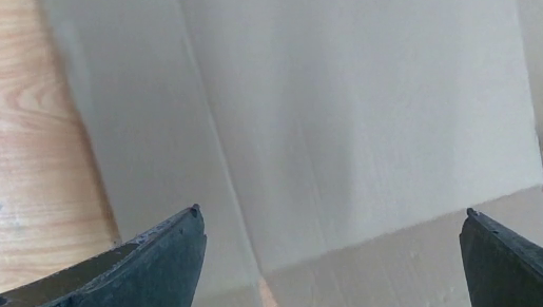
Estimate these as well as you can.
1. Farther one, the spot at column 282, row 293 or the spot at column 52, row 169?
The spot at column 282, row 293
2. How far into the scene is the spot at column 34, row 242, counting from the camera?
Roughly 240 millimetres
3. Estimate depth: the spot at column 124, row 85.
Roughly 249 millimetres
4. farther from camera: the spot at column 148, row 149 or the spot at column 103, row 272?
The spot at column 148, row 149
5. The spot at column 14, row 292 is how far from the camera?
Roughly 87 millimetres
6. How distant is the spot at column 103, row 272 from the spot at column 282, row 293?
Roughly 201 millimetres
